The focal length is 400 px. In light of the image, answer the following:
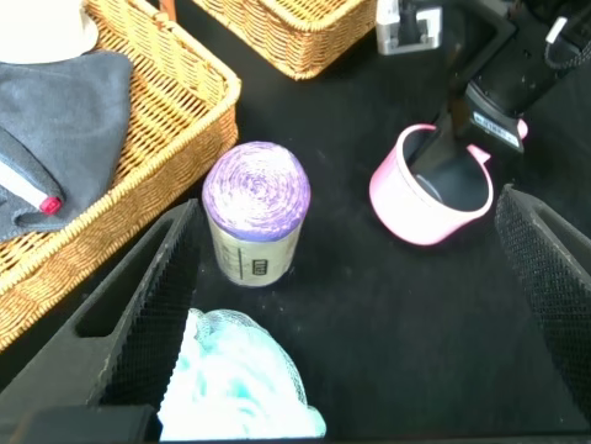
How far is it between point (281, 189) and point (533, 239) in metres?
0.156

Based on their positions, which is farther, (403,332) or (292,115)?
(292,115)

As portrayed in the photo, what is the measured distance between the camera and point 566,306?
0.278ft

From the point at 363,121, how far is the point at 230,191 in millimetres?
221

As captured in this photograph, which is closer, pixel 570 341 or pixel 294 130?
pixel 570 341

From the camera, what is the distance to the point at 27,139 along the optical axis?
31.0cm

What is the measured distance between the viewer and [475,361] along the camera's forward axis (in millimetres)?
323

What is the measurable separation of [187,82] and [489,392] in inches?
14.59

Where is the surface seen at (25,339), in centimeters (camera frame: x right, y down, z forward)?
(-19.0, 8.3, 28.9)

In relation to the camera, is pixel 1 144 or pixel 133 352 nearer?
pixel 133 352

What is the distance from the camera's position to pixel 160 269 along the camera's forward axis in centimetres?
9.1

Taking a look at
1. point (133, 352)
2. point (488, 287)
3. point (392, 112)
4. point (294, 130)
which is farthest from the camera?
point (392, 112)

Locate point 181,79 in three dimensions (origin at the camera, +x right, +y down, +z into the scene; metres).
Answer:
(-0.103, -0.130, 0.368)

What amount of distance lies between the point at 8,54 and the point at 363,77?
32.7 centimetres

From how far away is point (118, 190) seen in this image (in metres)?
0.270

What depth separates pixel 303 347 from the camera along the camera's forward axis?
0.308 m

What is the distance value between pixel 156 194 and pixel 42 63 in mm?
159

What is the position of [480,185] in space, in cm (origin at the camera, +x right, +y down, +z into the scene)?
(14.5, -2.8, 30.2)

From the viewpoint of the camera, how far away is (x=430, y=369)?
1.032 feet

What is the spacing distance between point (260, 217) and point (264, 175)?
26 mm

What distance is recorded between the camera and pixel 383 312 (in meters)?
0.328

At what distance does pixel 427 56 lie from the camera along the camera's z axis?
1.501ft

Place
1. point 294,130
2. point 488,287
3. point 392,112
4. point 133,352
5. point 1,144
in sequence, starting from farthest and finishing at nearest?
point 392,112 > point 294,130 > point 488,287 > point 1,144 > point 133,352
